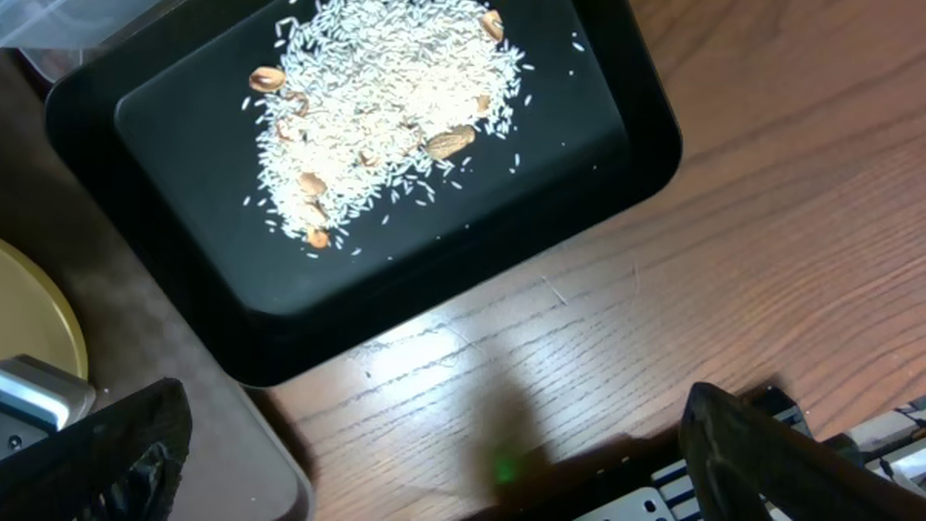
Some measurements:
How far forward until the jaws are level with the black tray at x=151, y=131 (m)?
Counting only the direction the gripper points, the black tray at x=151, y=131 is ahead of the jaw tips by 0.204m.
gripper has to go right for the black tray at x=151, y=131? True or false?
false
